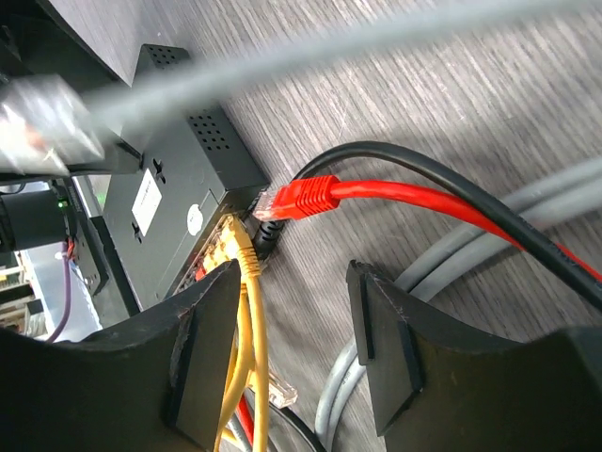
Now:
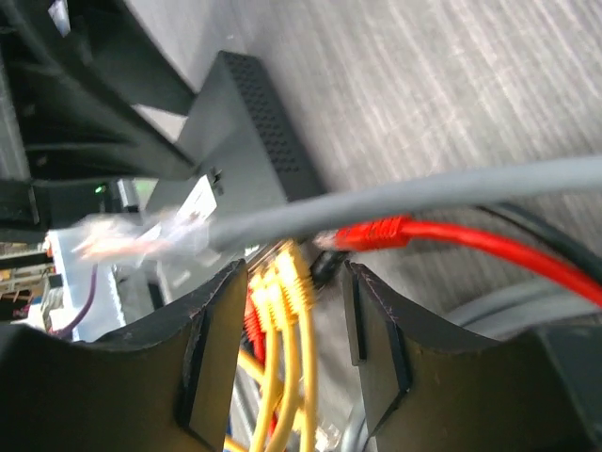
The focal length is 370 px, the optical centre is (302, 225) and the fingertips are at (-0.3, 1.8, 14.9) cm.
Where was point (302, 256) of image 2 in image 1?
[245, 230]
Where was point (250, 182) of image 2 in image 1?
[186, 165]
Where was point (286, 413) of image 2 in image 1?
[238, 375]
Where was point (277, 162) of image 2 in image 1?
[206, 142]
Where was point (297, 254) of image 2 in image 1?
[238, 228]
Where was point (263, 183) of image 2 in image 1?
[197, 163]
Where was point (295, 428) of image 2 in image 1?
[247, 387]
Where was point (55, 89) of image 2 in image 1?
out of view
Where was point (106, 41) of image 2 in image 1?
[36, 51]
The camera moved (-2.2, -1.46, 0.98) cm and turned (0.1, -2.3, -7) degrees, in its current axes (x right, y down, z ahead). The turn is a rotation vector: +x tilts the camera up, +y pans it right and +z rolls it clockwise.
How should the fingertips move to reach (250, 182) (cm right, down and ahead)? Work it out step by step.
In image 1: (186, 165)
Lens distortion: small
Without the rotation = (186, 165) rotated by (-0.1, 2.3, 7) degrees = (210, 154)
Disparity in x = 210 − 250 = -40 px
Pixels from centre = 210 − 302 = -92 px
Depth = (focal length × move right − pixels from centre × move ahead) ÷ disparity = (370 × (-2.2) − (-92) × 0.98) ÷ (-40) = (-814 − (-90.16)) ÷ (-40) = -723.84 ÷ (-40) = 18.1 cm
Right of the camera = (x − centre x) × depth ÷ focal length = (250 − 302) × 18.1 ÷ 370 = -2.5 cm
Down from the camera = (y − centre y) × depth ÷ focal length = (182 − 225) × 18.1 ÷ 370 = -2.1 cm
From the fingertips = (right, down, depth) − fingertips = (-2.5, -2.1, 18.1) − (-0.3, 1.8, 14.9) = (-2.2, -3.9, 3.2) cm
Between the fingers? no
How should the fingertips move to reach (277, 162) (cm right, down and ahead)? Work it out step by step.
In image 1: (206, 142)
Lens distortion: small
Without the rotation = (206, 142) rotated by (-0.1, 2.3, 7) degrees = (232, 133)
Disparity in x = 232 − 277 = -45 px
Pixels from centre = 232 − 302 = -70 px
Depth = (focal length × move right − pixels from centre × move ahead) ÷ disparity = (370 × (-2.2) − (-70) × 0.98) ÷ (-45) = (-814 − (-68.6)) ÷ (-45) = -745.4 ÷ (-45) = 16.6 cm
Right of the camera = (x − centre x) × depth ÷ focal length = (277 − 302) × 16.6 ÷ 370 = -1.1 cm
Down from the camera = (y − centre y) × depth ÷ focal length = (162 − 225) × 16.6 ÷ 370 = -2.8 cm
From the fingertips = (right, down, depth) − fingertips = (-1.1, -2.8, 16.6) − (-0.3, 1.8, 14.9) = (-0.8, -4.6, 1.7) cm
Between the fingers? no
